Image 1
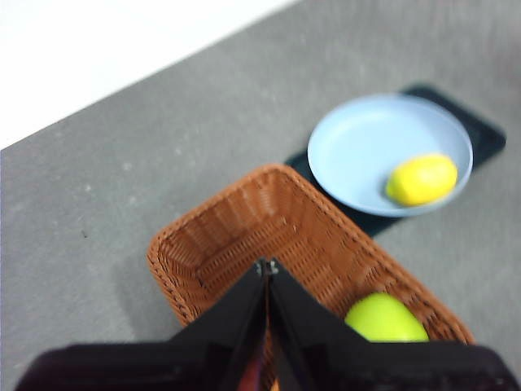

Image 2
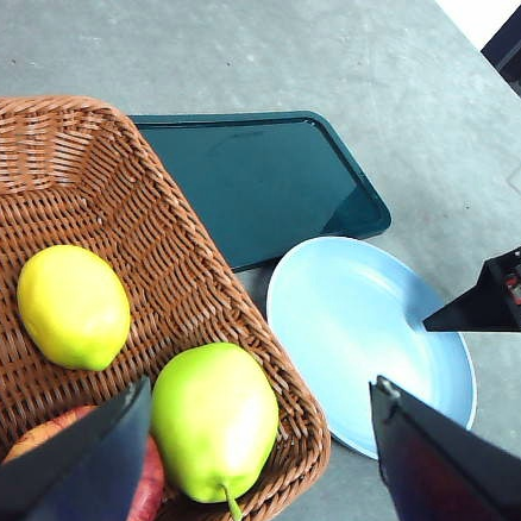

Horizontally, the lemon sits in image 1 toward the right.
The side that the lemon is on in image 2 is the left.
